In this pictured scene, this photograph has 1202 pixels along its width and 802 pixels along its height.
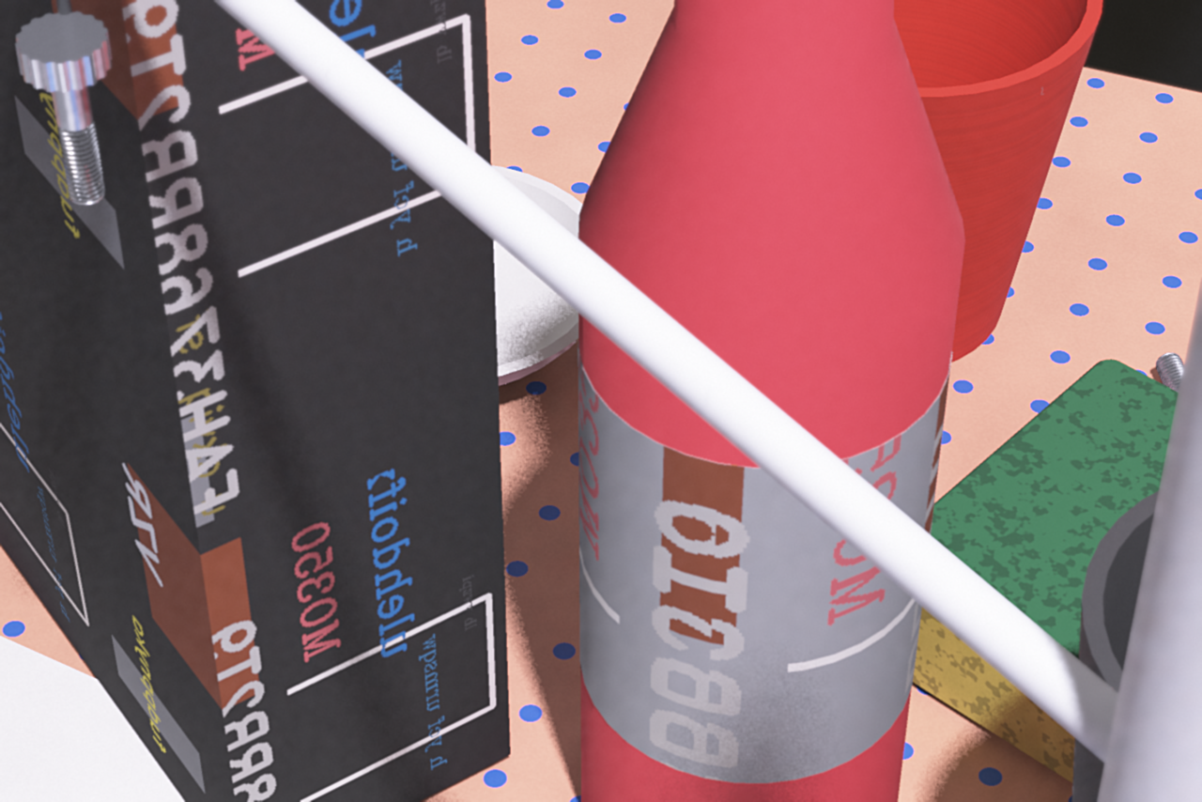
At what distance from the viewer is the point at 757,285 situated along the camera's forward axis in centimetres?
39.0

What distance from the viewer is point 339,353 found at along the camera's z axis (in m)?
0.423

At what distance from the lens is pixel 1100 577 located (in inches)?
15.47

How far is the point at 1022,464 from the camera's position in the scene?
1.727 ft

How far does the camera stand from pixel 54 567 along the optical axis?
1.712 feet

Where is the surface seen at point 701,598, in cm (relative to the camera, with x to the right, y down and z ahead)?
(1.6, 3.2, 43.1)

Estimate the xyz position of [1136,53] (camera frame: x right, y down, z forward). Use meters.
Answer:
(0.396, -0.257, 1.981)

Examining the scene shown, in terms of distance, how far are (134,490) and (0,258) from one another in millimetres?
50

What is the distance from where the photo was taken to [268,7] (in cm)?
31.4

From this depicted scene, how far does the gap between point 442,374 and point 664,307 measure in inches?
2.23

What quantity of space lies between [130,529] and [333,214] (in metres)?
0.086

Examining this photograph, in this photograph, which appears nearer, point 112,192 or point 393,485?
point 112,192

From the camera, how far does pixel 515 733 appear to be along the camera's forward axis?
0.520 metres

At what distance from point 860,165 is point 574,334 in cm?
20.0

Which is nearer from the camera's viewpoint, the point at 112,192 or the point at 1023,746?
the point at 112,192

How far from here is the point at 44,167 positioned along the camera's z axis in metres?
0.421

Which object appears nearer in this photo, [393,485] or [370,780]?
[393,485]
